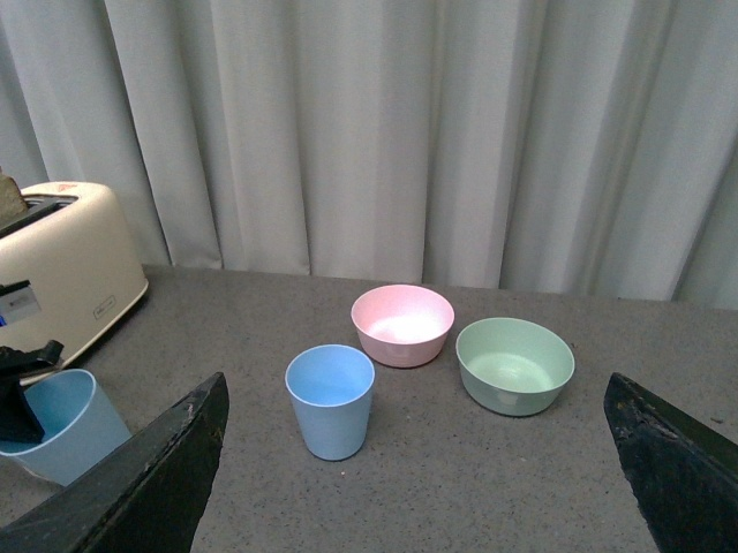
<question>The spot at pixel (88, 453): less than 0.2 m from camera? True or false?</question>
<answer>false</answer>
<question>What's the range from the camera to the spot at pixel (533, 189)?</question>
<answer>0.630 m</answer>
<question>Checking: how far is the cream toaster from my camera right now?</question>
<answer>0.511 m</answer>
